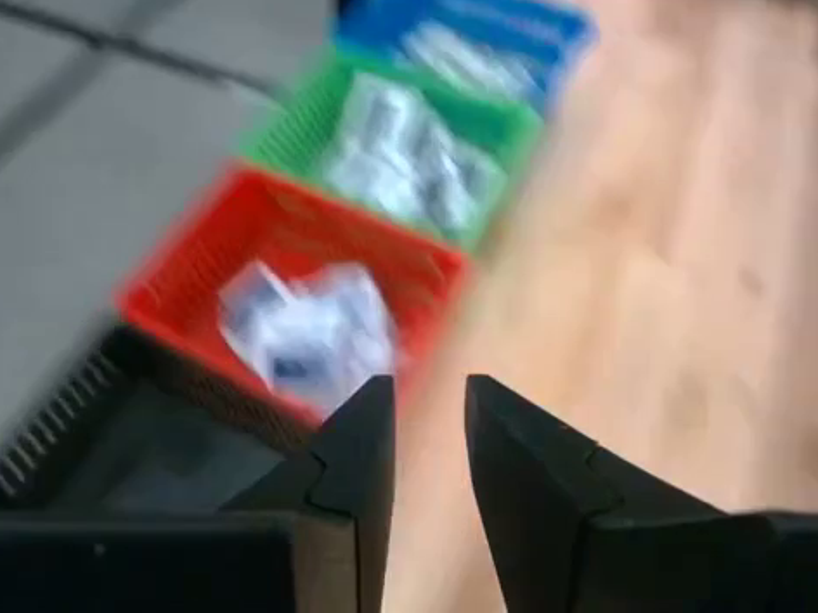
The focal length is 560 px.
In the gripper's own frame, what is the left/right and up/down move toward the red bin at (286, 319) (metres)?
It's 0.064 m left and 0.059 m down.

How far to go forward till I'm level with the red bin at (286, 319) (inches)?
About 7.8 in, forward only.

